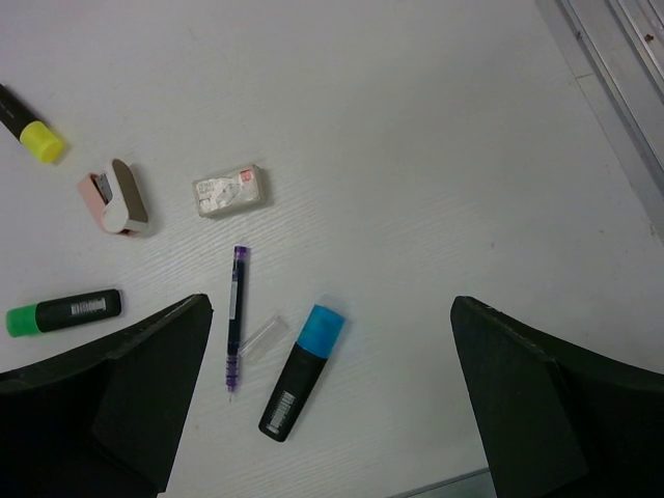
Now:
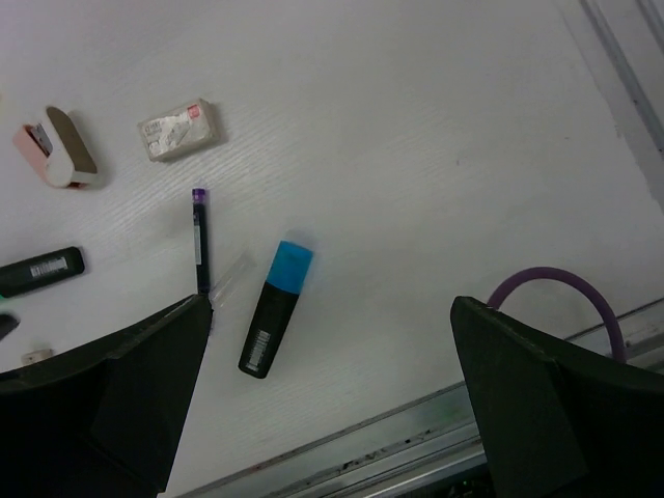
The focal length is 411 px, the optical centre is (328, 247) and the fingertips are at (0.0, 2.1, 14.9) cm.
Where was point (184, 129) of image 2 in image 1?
[234, 190]
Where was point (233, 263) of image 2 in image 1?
[266, 321]
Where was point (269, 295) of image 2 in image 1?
[297, 356]
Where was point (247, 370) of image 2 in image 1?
[267, 432]
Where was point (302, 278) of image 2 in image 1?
[331, 343]
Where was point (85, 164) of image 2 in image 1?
[138, 213]
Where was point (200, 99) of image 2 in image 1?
[253, 164]
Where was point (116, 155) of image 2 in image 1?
[168, 207]
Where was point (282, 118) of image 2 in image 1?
[326, 189]
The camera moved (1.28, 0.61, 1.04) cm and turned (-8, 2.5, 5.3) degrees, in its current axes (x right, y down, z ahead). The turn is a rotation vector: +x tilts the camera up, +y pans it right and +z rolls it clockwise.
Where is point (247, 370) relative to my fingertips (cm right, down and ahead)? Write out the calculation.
Same point in image 1: (267, 432)
Lens distortion: small
Without the rotation = (267, 432) rotated by (8, -2.5, -5.3) degrees = (266, 373)
Shift in x = 266 - 247 = 19 px
Pixels from centre = 266 - 328 = -62 px
Depth = (focal length * move right - pixels from centre * move ahead) / shift = (411 * 1.28 - (-62) * 1.04) / 19 = (526.08 - (-64.48)) / 19 = 590.56 / 19 = 31.1 cm
Right of the camera = (x - centre x) * depth / focal length = (247 - 328) * 31.1 / 411 = -6.1 cm
Down from the camera = (y - centre y) * depth / focal length = (370 - 247) * 31.1 / 411 = 9.3 cm
From the fingertips = (right, down, depth) - fingertips = (-6.1, 9.3, 31.1) - (0.0, 2.1, 14.9) = (-6.1, 7.2, 16.2) cm
Between the fingers? no
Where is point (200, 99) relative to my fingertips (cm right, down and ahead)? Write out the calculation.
Same point in image 1: (253, 164)
Lens distortion: small
Without the rotation = (253, 164) rotated by (8, -2.5, -5.3) degrees = (221, 110)
Shift in x = 221 - 200 = 21 px
Pixels from centre = 221 - 328 = -107 px
Depth = (focal length * move right - pixels from centre * move ahead) / shift = (411 * 1.28 - (-107) * 1.04) / 21 = (526.08 - (-111.28)) / 21 = 637.36 / 21 = 30.4 cm
Right of the camera = (x - centre x) * depth / focal length = (200 - 328) * 30.4 / 411 = -9.5 cm
Down from the camera = (y - centre y) * depth / focal length = (99 - 247) * 30.4 / 411 = -10.9 cm
From the fingertips = (right, down, depth) - fingertips = (-9.5, -10.9, 30.4) - (0.0, 2.1, 14.9) = (-9.5, -13.0, 15.5) cm
Between the fingers? no
